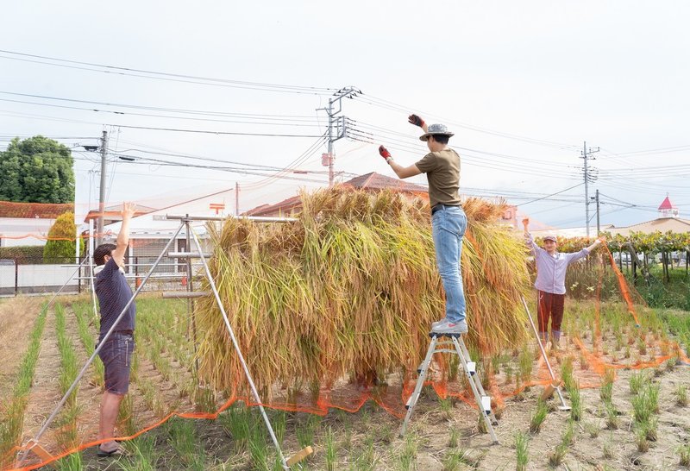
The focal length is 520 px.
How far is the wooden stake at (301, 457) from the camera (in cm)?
314.8
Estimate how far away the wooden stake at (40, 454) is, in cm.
328.9
